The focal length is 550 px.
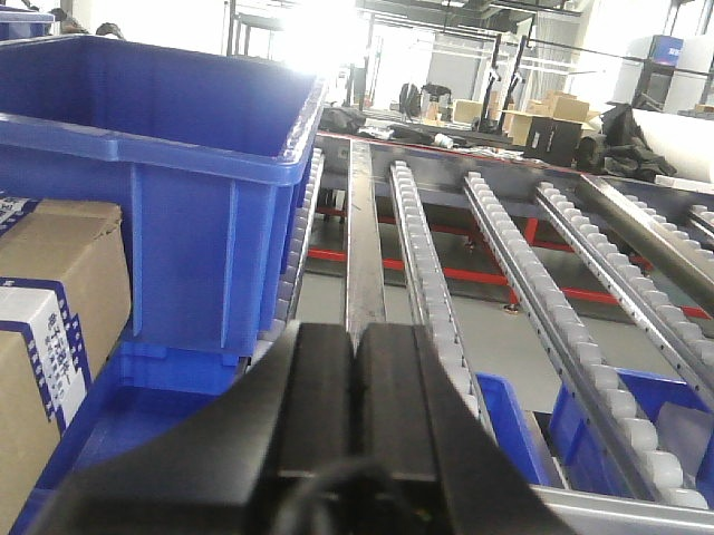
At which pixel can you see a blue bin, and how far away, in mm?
[167,190], 361 mm

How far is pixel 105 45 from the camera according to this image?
744 millimetres

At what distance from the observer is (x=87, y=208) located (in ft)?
1.159

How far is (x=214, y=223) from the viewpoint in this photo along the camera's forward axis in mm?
375

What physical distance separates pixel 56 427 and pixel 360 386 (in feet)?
0.912

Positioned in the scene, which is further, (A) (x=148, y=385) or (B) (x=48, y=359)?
(A) (x=148, y=385)

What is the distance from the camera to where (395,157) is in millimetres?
1047

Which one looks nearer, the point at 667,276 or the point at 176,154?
the point at 176,154

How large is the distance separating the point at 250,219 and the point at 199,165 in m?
0.051

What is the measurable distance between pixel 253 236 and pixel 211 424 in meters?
0.310

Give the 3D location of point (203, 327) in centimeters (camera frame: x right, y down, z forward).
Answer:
(-10.7, 6.4, 42.3)

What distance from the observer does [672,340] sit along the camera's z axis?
653mm

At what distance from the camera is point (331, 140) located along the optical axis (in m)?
1.124

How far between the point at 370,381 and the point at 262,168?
274 millimetres

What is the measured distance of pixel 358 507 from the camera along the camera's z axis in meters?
0.073

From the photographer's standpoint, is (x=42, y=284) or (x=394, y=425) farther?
(x=42, y=284)

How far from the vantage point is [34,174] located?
0.352 metres

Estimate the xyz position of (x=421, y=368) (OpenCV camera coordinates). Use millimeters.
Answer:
(14, 23, 99)
